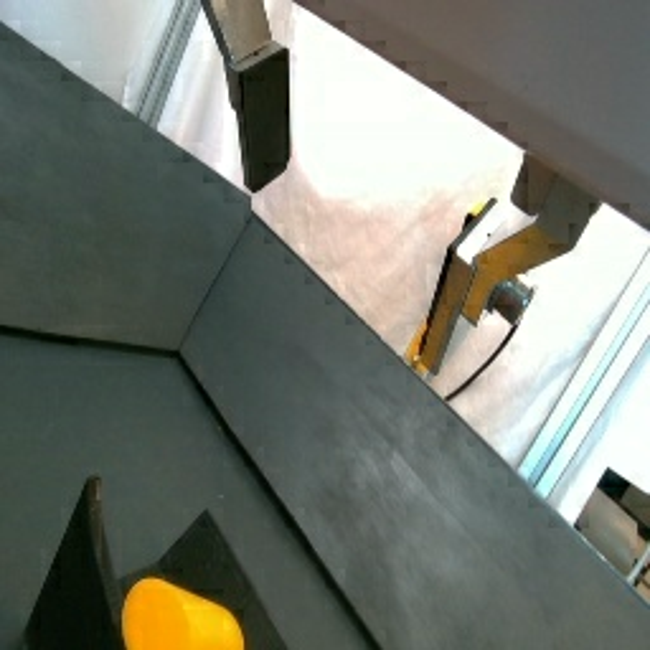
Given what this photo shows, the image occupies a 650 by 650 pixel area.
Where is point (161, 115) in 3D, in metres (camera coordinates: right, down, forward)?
(-0.361, -0.369, 0.914)

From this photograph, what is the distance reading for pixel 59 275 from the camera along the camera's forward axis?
0.373 m

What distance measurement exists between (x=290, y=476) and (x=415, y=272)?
305mm

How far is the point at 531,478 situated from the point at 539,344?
0.128 metres

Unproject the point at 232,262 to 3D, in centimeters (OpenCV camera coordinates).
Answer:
(-12.1, -6.9, 56.5)

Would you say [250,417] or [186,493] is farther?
[250,417]

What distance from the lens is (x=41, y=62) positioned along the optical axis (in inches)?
14.82

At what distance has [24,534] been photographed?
9.09 inches

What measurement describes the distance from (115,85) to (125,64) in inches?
1.70

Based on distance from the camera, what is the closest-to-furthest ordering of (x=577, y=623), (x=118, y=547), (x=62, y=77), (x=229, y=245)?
(x=118, y=547)
(x=577, y=623)
(x=62, y=77)
(x=229, y=245)

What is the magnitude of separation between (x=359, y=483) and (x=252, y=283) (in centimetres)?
25.4

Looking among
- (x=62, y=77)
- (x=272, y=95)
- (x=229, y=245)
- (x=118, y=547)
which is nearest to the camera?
(x=272, y=95)

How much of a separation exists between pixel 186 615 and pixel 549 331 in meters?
0.494

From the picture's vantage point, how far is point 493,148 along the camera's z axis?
0.544m

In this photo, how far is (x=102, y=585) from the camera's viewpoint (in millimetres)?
173

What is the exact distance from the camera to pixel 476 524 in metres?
0.389

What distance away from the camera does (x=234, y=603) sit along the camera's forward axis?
9.88 inches

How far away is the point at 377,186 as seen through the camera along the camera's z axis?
2.003 feet

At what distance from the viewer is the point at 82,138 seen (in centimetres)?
40.3

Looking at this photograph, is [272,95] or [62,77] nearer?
[272,95]

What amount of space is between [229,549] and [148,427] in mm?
146

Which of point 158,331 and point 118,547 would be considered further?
point 158,331

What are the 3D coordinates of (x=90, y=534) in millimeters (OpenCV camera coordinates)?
(-104, 71, 180)
